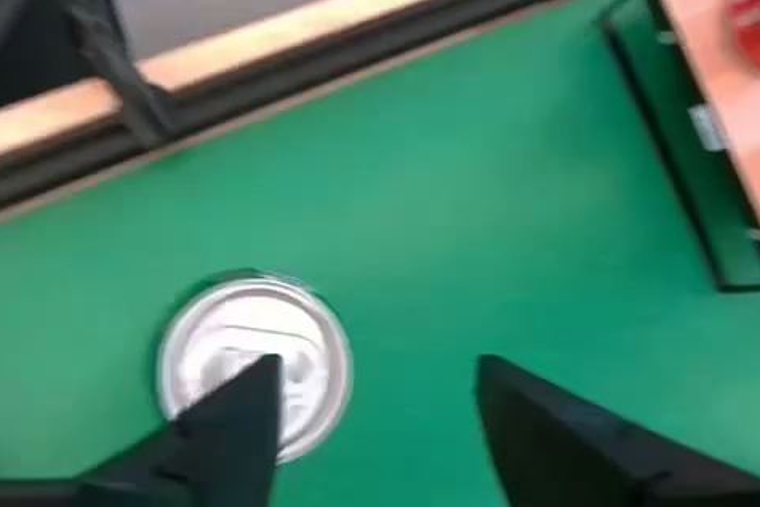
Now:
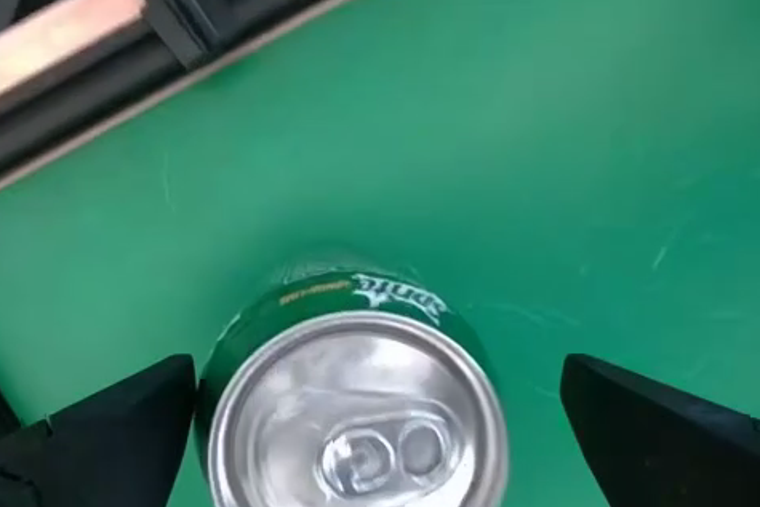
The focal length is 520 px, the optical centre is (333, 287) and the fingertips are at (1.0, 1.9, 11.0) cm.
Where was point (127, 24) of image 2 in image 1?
[104, 117]
